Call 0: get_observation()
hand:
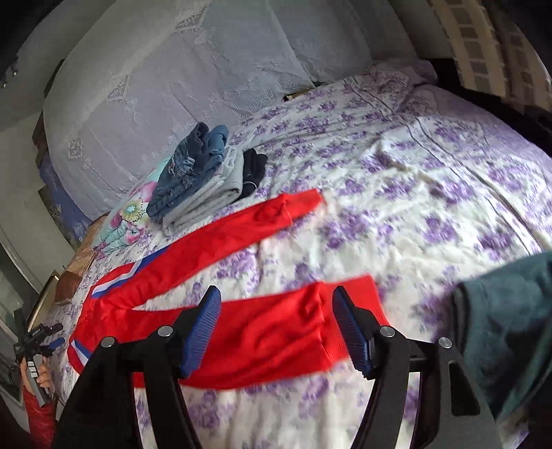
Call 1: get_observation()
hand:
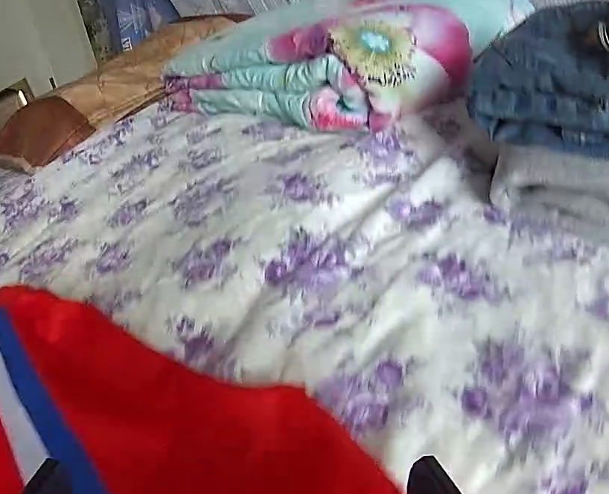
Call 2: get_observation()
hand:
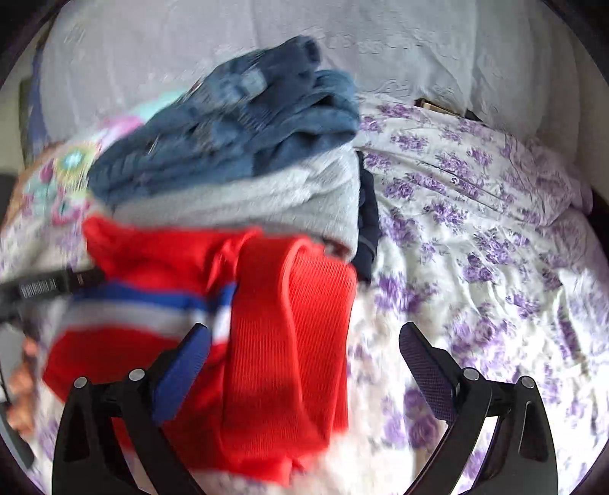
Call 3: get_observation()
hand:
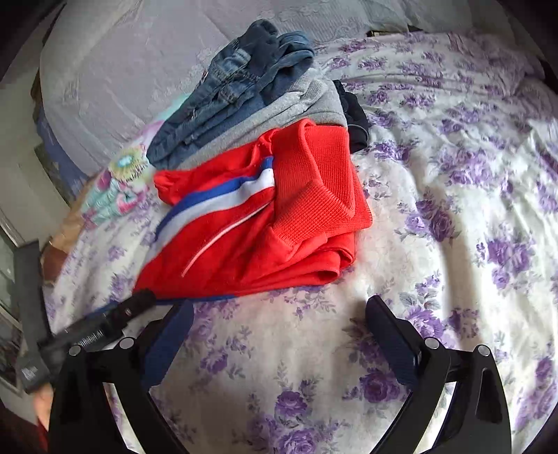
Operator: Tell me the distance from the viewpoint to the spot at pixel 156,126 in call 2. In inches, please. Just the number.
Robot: 5.0
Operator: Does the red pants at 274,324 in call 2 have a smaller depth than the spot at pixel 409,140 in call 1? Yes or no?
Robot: Yes
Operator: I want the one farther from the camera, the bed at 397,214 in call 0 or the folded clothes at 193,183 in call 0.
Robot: folded clothes
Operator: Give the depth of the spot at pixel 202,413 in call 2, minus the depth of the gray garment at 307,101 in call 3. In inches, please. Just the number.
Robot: -4.5
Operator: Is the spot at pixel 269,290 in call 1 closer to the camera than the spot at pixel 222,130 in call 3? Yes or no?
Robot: No
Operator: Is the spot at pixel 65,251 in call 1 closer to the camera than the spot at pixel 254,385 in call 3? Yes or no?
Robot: No
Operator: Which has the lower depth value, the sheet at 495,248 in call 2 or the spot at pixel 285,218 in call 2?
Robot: spot at pixel 285,218 in call 2
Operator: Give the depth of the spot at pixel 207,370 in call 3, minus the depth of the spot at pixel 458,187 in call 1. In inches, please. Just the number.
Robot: -9.3
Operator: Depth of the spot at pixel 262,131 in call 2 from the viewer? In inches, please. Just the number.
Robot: 5.0
